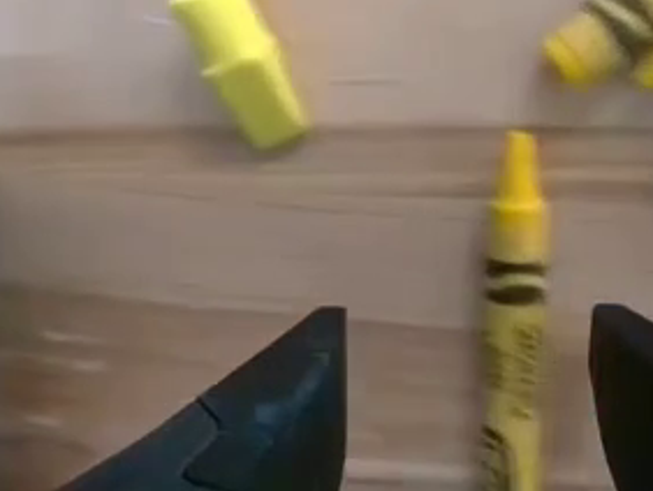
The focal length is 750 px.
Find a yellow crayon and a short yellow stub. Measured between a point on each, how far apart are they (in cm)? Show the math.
Yellow crayon: at (508, 380), depth ~ 11.1 cm
Short yellow stub: at (241, 56), depth ~ 10.5 cm
Offset in the image plane ~ 6.0 cm
Depth offset = 11.1 - 10.5 = 0.6 cm
Straight-line distance = sqrt(offset in the image plane**2 + depth offset**2) = sqrt(6.0**2 + 0.6**2) = 6.0 cm
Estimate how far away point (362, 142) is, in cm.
11.3
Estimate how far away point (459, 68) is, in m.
0.110
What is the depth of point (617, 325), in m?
0.097
